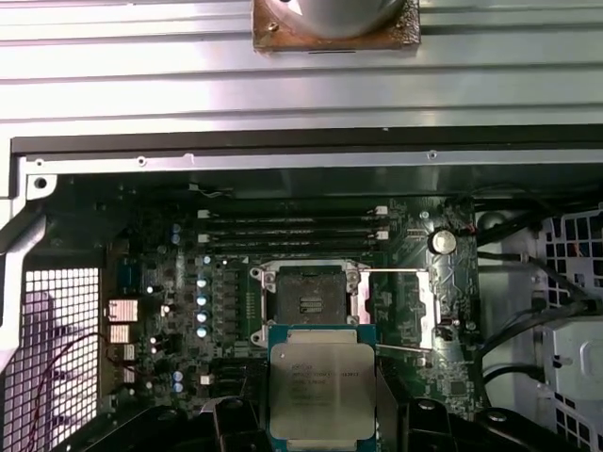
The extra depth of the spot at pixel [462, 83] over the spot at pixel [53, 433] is twelve centimetres.
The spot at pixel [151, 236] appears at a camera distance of thirty-three centimetres.
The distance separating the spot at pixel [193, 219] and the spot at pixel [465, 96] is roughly twenty-seven centimetres.
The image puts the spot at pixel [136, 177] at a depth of twenty centimetres.
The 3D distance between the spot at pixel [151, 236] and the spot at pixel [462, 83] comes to thirty-two centimetres.
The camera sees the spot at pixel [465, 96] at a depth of thirty-five centimetres.
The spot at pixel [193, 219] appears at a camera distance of thirty-three centimetres.
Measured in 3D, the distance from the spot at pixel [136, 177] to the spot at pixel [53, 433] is seventeen centimetres.
